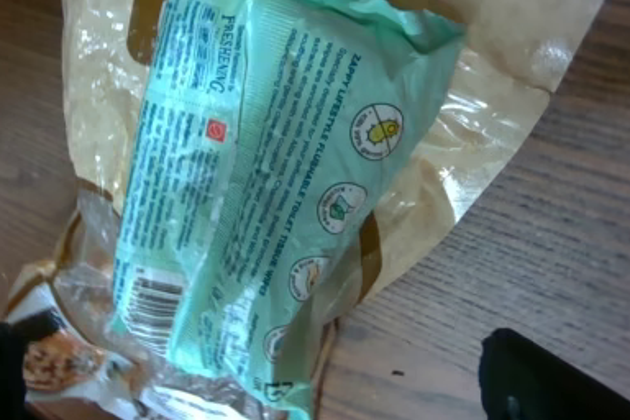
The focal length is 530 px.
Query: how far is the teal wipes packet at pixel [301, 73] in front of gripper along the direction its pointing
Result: About 4.5 cm.
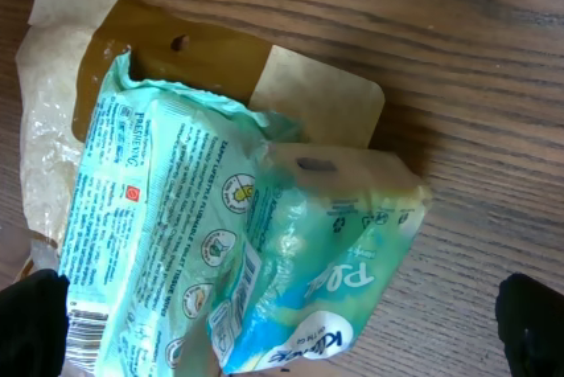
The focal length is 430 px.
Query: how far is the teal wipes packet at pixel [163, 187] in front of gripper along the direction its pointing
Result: About 5.0 cm.
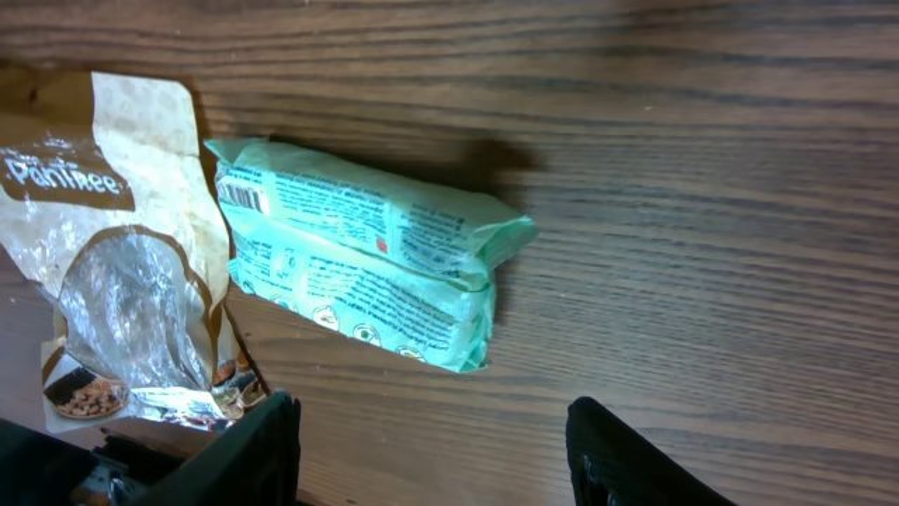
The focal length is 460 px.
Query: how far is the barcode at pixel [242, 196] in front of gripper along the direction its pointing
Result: About 8.5 cm.
